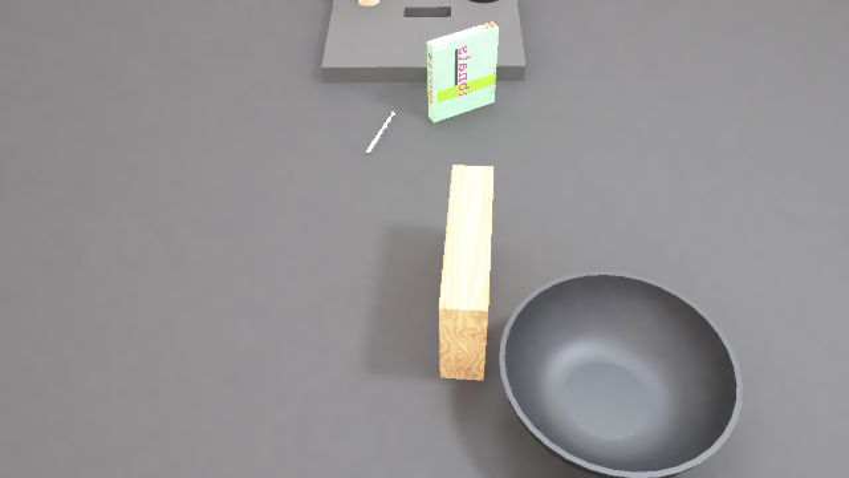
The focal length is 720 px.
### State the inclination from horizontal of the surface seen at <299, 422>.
0°

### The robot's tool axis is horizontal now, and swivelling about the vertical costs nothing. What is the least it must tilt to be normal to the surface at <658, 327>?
36°

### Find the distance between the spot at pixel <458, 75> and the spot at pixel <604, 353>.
255 millimeters

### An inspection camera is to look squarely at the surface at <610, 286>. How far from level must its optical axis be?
16°

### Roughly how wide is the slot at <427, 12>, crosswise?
18 millimeters

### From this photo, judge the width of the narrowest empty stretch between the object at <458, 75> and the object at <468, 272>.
130 millimeters

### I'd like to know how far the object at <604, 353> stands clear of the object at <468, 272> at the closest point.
8 millimeters

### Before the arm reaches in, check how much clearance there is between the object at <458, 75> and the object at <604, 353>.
213 millimeters

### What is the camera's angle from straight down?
42°

